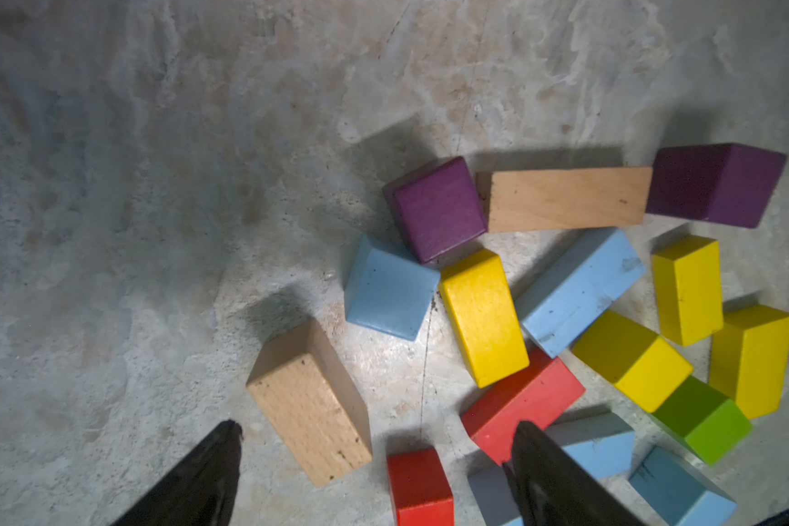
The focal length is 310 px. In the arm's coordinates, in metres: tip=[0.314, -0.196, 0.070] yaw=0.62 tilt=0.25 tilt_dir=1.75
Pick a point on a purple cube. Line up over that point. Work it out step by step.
Purple cube: at (713, 183)
Going straight down, the gripper lands at: (362, 332)
Error right in the picture ≈ 0.145 m
Error up in the picture ≈ 0.069 m
Picture right, in the arm's axes = (cos(yaw), sin(yaw)) = (cos(0.62), sin(0.62)) = (0.814, 0.581)
Picture up, in the arm's axes = (-sin(yaw), cos(yaw)) = (-0.581, 0.814)
Move = error right * picture right + error up * picture up = 0.145 * (0.814, 0.581) + 0.069 * (-0.581, 0.814) = (0.078, 0.140) m
Target = tip + move = (0.314, -0.196) + (0.078, 0.140) = (0.392, -0.056) m
Length of the move = sqrt(0.078^2 + 0.140^2) = 0.160 m
Lined up already (within 0.02 m)? 0.160 >= 0.02, so no
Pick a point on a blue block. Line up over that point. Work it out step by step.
Blue block: at (391, 285)
Going straight down, the gripper lands at: (362, 332)
Error right in the picture ≈ 0.009 m
Error up in the picture ≈ 0.033 m
Picture right, in the arm's axes = (cos(yaw), sin(yaw)) = (cos(0.62), sin(0.62)) = (0.814, 0.581)
Picture up, in the arm's axes = (-sin(yaw), cos(yaw)) = (-0.581, 0.814)
Move = error right * picture right + error up * picture up = 0.009 * (0.814, 0.581) + 0.033 * (-0.581, 0.814) = (-0.012, 0.032) m
Target = tip + move = (0.314, -0.196) + (-0.012, 0.032) = (0.302, -0.164) m
Length of the move = sqrt((-0.012)^2 + 0.032^2) = 0.034 m
Lined up already (within 0.02 m)? 0.034 >= 0.02, so no
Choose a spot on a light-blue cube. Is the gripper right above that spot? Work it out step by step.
Light-blue cube: at (598, 439)
Going straight down, the gripper lands at: (362, 332)
Error right in the picture ≈ 0.131 m
Error up in the picture ≈ -0.064 m
Picture right, in the arm's axes = (cos(yaw), sin(yaw)) = (cos(0.62), sin(0.62)) = (0.814, 0.581)
Picture up, in the arm's axes = (-sin(yaw), cos(yaw)) = (-0.581, 0.814)
Move = error right * picture right + error up * picture up = 0.131 * (0.814, 0.581) + (-0.064) * (-0.581, 0.814) = (0.144, 0.024) m
Target = tip + move = (0.314, -0.196) + (0.144, 0.024) = (0.458, -0.172) m
Length of the move = sqrt(0.144^2 + 0.024^2) = 0.146 m
Lined up (within 0.02 m)? 0.146 >= 0.02, so no
